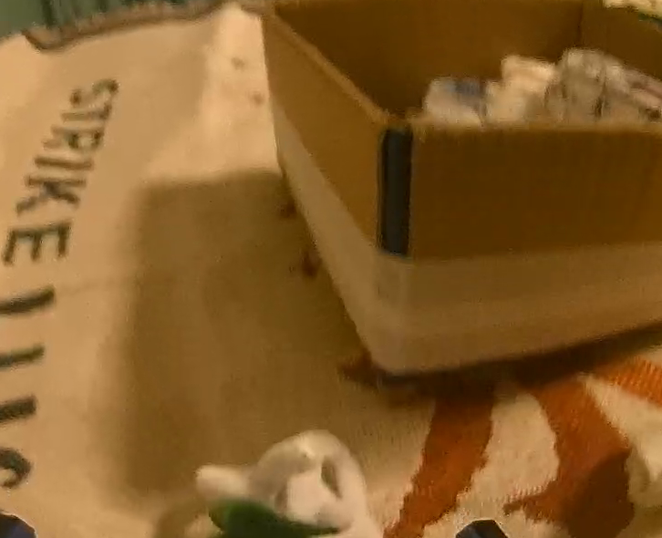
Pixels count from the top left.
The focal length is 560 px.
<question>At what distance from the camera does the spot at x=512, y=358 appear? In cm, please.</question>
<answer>Estimated at 21.0 cm.</answer>
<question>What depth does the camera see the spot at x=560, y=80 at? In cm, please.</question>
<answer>It's 26.4 cm away.</answer>
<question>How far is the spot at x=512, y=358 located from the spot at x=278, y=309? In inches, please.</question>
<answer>The distance is about 4.0 in.</answer>
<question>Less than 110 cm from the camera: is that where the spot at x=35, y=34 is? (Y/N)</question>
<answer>Y</answer>
